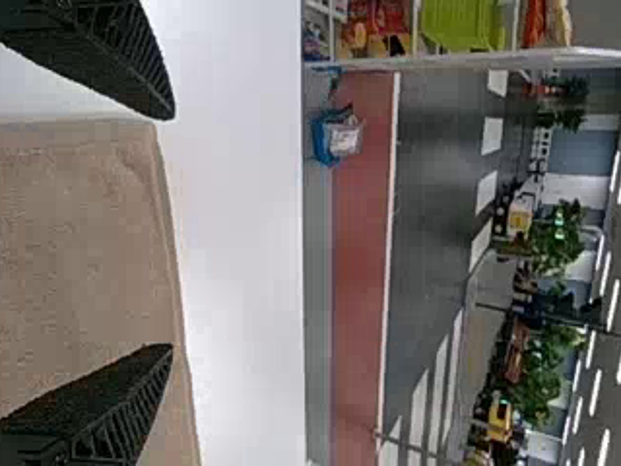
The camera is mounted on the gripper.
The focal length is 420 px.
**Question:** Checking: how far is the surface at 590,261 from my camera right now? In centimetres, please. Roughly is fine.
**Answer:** ~1168 cm

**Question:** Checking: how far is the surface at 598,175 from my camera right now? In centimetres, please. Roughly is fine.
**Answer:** ~1213 cm

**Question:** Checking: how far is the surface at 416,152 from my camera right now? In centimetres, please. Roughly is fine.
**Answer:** ~341 cm

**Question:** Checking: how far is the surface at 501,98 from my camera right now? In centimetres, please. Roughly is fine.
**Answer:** ~705 cm

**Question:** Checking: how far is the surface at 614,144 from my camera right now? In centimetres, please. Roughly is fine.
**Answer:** ~1177 cm

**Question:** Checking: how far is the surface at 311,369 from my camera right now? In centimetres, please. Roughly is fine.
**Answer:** ~234 cm

